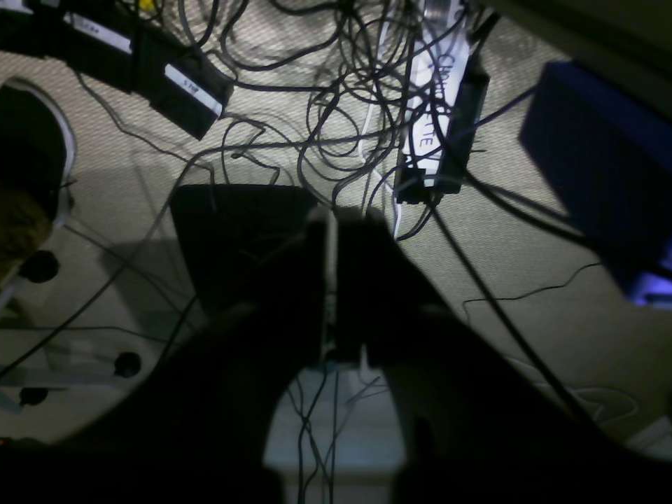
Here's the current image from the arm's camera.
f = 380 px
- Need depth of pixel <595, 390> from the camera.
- Roughly 978 millimeters.
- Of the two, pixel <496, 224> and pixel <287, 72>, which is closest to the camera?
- Pixel <287, 72>.
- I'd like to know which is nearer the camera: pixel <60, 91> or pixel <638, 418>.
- Pixel <60, 91>.
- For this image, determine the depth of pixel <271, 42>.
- Roughly 484 millimeters.
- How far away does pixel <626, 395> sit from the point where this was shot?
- Roughly 983 millimeters.
